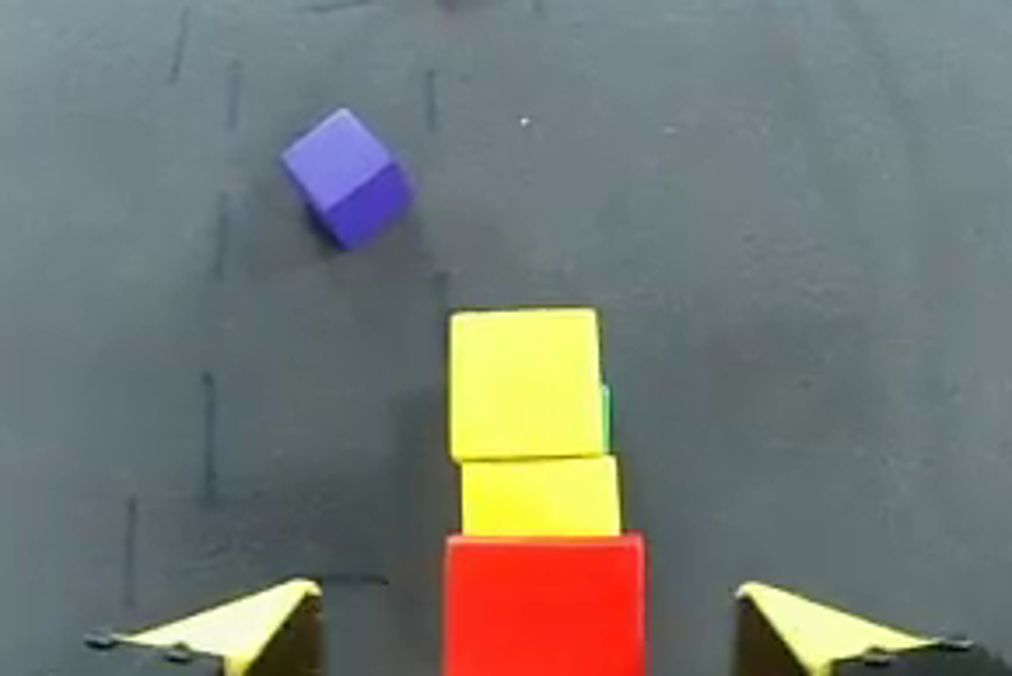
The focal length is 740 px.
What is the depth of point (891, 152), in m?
0.26
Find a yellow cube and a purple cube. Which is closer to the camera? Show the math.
Yellow cube: at (527, 366), depth ≈ 14.9 cm
Purple cube: at (355, 183), depth ≈ 23.2 cm
Depths: 14.9 < 23.2
Closer: yellow cube
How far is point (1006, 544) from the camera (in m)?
0.21
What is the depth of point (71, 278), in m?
0.26
